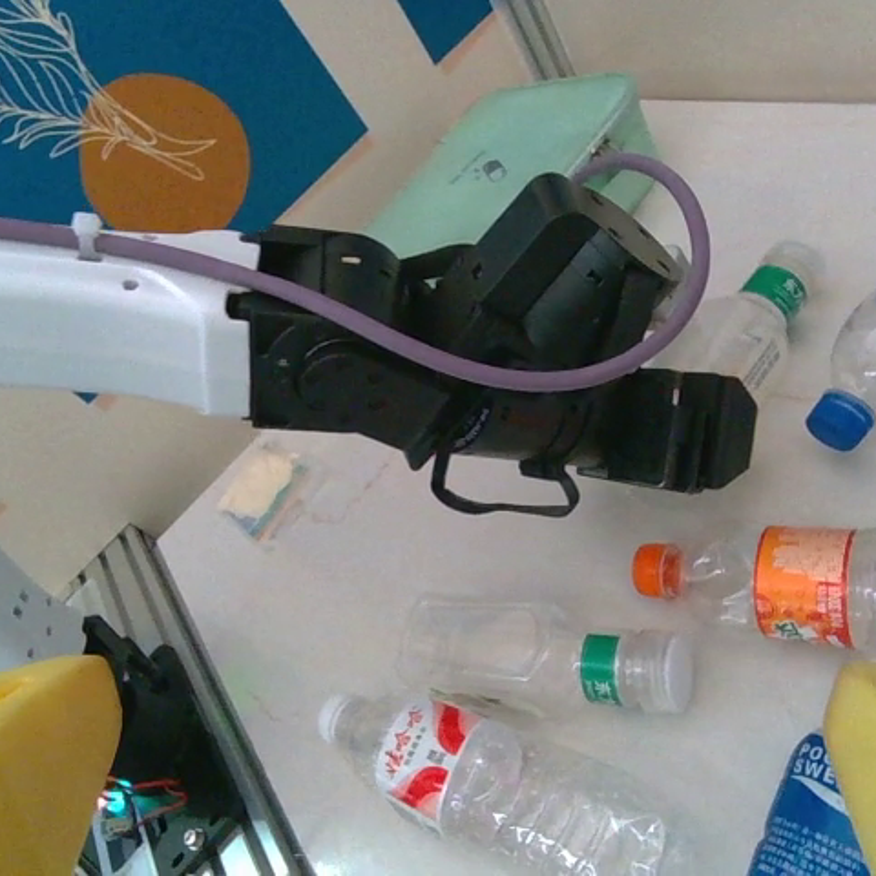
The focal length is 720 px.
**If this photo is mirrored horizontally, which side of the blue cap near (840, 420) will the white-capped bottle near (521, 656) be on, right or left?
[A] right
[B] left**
[A] right

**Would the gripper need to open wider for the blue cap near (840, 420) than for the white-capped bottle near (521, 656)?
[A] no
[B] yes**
[A] no

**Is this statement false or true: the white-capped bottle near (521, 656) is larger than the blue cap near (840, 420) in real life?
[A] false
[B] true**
[B] true

